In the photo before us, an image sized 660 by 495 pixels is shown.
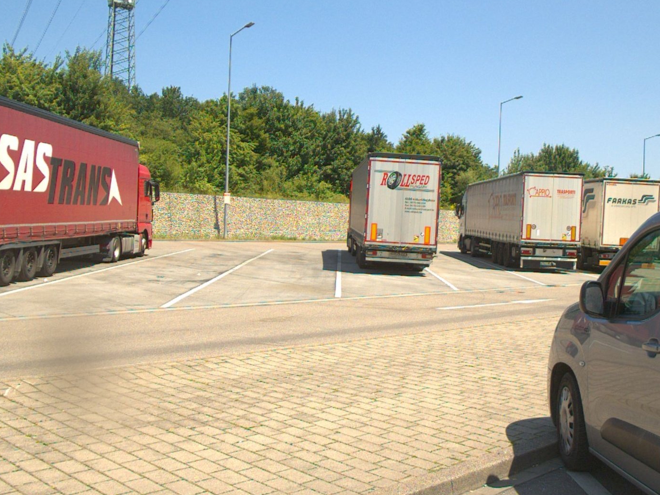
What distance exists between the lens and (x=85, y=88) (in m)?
45.1

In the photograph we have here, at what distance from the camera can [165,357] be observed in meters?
9.13

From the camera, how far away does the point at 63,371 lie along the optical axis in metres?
8.26

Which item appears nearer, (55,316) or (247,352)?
(247,352)

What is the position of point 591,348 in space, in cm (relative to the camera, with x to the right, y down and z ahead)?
(174, 64, 511)

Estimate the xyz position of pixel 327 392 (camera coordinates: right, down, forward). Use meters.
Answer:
(-0.02, 1.22, 6.86)

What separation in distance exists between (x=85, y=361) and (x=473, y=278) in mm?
19414

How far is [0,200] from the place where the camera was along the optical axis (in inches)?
675

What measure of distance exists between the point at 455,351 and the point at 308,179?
4844 cm

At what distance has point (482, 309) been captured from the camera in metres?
15.9

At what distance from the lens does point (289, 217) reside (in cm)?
5270

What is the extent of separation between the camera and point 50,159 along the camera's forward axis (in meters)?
19.9

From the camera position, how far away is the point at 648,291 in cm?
450

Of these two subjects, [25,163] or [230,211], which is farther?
[230,211]

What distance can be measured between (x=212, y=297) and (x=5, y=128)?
18.8 feet

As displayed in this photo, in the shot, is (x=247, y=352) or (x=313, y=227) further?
(x=313, y=227)

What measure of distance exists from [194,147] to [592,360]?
48.5 meters

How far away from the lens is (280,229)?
52.0 m

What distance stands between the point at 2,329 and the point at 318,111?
51.6 metres

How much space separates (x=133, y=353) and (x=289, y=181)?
4710 cm

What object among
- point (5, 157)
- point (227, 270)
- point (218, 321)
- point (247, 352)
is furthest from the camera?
point (227, 270)

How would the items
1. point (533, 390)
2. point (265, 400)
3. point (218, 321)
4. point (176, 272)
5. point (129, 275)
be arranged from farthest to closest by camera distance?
1. point (176, 272)
2. point (129, 275)
3. point (218, 321)
4. point (533, 390)
5. point (265, 400)

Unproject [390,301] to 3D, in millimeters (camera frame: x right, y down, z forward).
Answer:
(1394, 1187, 17832)
